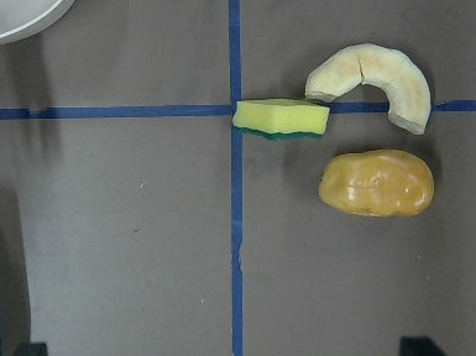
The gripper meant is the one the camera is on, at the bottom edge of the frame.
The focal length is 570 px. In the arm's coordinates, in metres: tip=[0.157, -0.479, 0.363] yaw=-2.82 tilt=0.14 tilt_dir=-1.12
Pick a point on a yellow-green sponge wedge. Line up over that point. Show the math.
Yellow-green sponge wedge: at (281, 118)
Where the gripper would land: (204, 224)
Gap right in the image ≈ 0.064 m
Gap up in the image ≈ 0.091 m
Image right, in the arm's axes = (cos(yaw), sin(yaw)) = (cos(-2.82), sin(-2.82)) = (-0.949, -0.316)
Image up, in the arm's axes = (-sin(yaw), cos(yaw)) = (0.316, -0.949)
Move = gap right · image right + gap up · image up = 0.064 · (-0.949, -0.316) + 0.091 · (0.316, -0.949) = (-0.032, -0.107) m
Target = tip + move = (0.157, -0.479) + (-0.032, -0.107) = (0.125, -0.586) m
Distance to move = √((-0.032)² + (-0.107)²) = 0.112 m
Lined up before the move (within 0.02 m)? 0.112 ≥ 0.02, so no
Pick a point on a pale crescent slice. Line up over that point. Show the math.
Pale crescent slice: at (376, 80)
Where the gripper would land: (204, 224)
Gap right in the image ≈ 0.151 m
Gap up in the image ≈ 0.124 m
Image right, in the arm's axes = (cos(yaw), sin(yaw)) = (cos(-2.82), sin(-2.82)) = (-0.949, -0.316)
Image up, in the arm's axes = (-sin(yaw), cos(yaw)) = (0.316, -0.949)
Move = gap right · image right + gap up · image up = 0.151 · (-0.949, -0.316) + 0.124 · (0.316, -0.949) = (-0.104, -0.165) m
Target = tip + move = (0.157, -0.479) + (-0.104, -0.165) = (0.053, -0.644) m
Distance to move = √((-0.104)² + (-0.165)²) = 0.195 m
Lined up before the move (within 0.02 m)? 0.195 ≥ 0.02, so no
